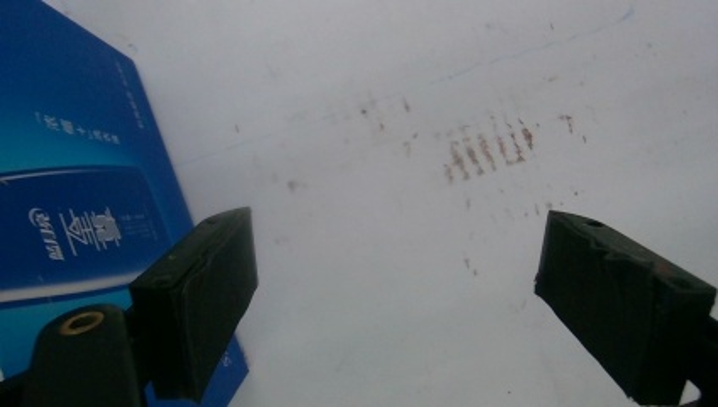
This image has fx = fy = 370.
In camera coordinates, the surface at (234,390) has a depth of 24.6 centimetres.
The camera sees the surface at (288,117) at a depth of 27.2 centimetres.
The estimated depth of the surface at (148,250) from the camera is 20.3 centimetres.
The z-distance from the camera to the surface at (659,36) is 27.7 centimetres.
Relative to the camera, the surface at (696,256) sits at a depth of 28.5 centimetres.
The straight-line distance between the surface at (495,60) and the surface at (148,250) is 26.6 centimetres.
